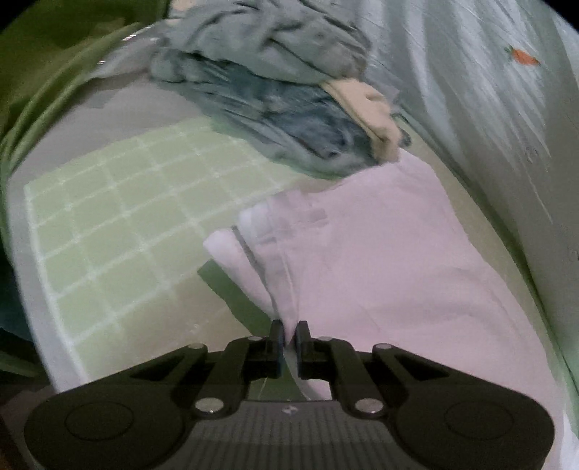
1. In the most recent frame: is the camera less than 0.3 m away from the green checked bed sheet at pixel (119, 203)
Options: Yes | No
Yes
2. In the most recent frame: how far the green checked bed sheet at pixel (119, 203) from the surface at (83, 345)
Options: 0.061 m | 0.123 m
0.123 m
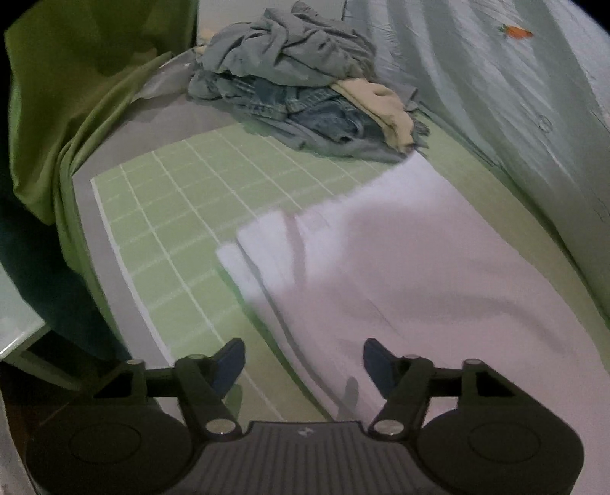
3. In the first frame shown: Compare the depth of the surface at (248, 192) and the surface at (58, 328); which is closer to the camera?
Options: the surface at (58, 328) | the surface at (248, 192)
the surface at (58, 328)
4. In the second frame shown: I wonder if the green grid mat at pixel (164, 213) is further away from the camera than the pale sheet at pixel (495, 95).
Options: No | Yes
No
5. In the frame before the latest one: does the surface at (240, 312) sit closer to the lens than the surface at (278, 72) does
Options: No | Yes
Yes
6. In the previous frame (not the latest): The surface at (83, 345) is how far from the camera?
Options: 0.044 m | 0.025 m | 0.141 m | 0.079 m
0.141 m
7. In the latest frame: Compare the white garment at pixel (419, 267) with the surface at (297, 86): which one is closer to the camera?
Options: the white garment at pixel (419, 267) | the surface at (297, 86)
the white garment at pixel (419, 267)
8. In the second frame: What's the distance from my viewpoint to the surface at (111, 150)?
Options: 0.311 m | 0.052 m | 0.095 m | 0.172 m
0.311 m
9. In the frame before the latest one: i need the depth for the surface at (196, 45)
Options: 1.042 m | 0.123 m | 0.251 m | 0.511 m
0.251 m
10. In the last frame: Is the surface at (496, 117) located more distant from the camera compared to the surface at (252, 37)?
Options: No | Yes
Yes
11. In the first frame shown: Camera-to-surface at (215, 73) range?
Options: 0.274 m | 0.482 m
0.274 m
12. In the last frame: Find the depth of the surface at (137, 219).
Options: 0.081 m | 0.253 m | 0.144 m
0.253 m
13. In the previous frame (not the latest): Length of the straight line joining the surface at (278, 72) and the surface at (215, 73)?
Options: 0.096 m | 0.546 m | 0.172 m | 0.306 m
0.096 m
